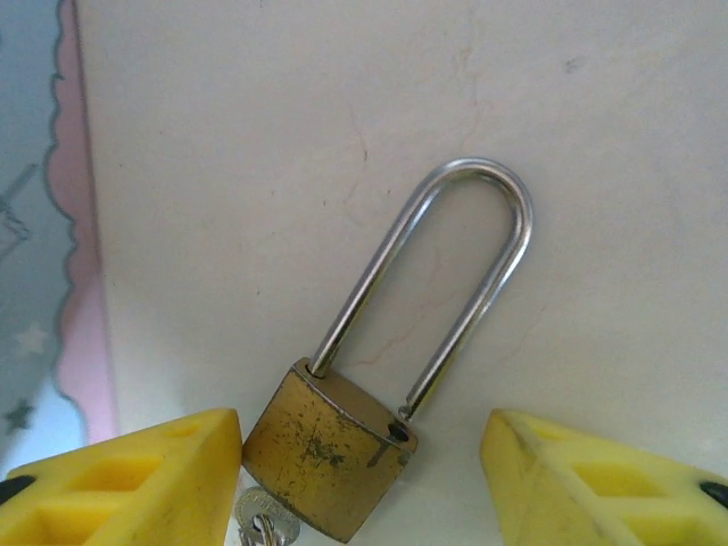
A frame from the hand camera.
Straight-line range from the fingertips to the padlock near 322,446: 1.1 cm.
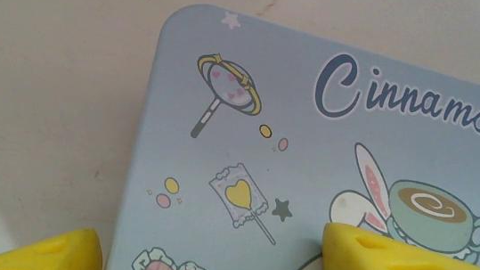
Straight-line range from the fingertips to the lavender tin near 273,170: 2.7 cm.
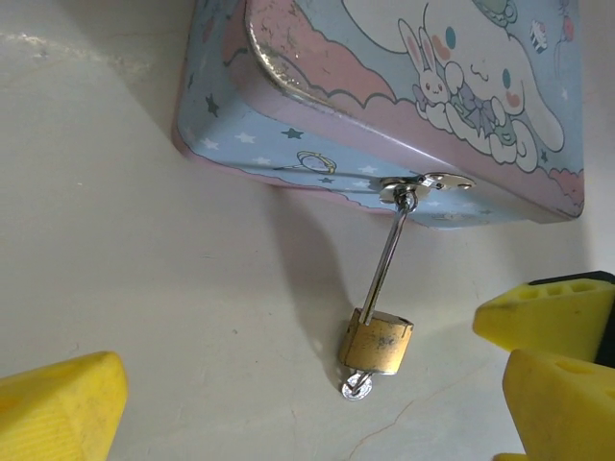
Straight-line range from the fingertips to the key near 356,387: 9.8 cm.
